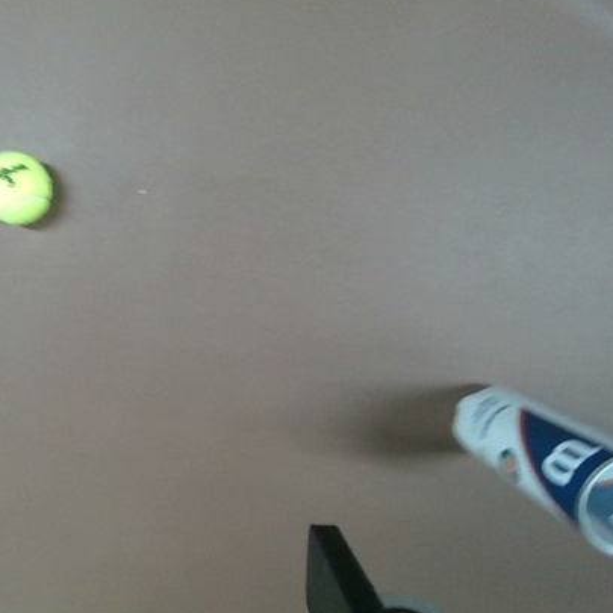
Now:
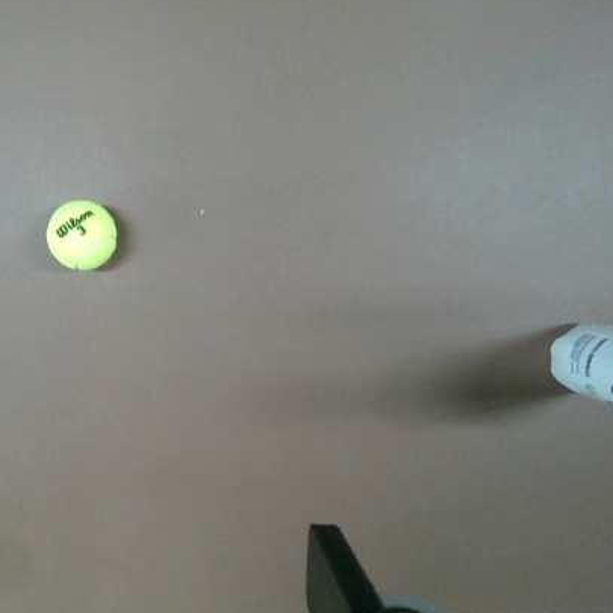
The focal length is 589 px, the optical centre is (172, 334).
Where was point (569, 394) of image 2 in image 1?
[463, 453]
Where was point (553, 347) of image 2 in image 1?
[459, 404]
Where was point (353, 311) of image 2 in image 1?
[272, 323]
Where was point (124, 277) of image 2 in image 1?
[51, 240]
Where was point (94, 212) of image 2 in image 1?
[28, 167]
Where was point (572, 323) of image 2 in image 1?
[484, 383]
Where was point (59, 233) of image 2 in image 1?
out of view
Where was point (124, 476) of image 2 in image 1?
[14, 437]
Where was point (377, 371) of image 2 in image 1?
[283, 389]
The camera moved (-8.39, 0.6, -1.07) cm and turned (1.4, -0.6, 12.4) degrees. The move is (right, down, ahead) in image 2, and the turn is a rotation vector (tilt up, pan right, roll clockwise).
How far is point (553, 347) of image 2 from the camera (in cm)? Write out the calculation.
Match in image 1: (459, 404)
Lens distortion: small
With the camera's turn undone = (459, 404) rotated by (-1.4, 0.6, -12.4) degrees = (477, 354)
Disparity in x = 477 - 553 = -76 px
Pixels from centre = 477 - 172 = 305 px
Depth = (focal length × move right - pixels from centre × move ahead) / disparity = (589 × (-8.39) - 305 × (-1.07)) / (-76) = (-4941.71 - (-326.35)) / (-76) = -4615.36 / (-76) = 60.7 cm
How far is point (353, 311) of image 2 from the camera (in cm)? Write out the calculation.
Match in image 1: (272, 323)
Lens distortion: small
With the camera's turn undone = (272, 323) rotated by (-1.4, 0.6, -12.4) degrees = (275, 315)
Disparity in x = 275 - 353 = -78 px
Pixels from centre = 275 - 172 = 103 px
Depth = (focal length × move right - pixels from centre × move ahead) / disparity = (589 × (-8.39) - 103 × (-1.07)) / (-78) = (-4941.71 - (-110.21)) / (-78) = -4831.5 / (-78) = 61.9 cm
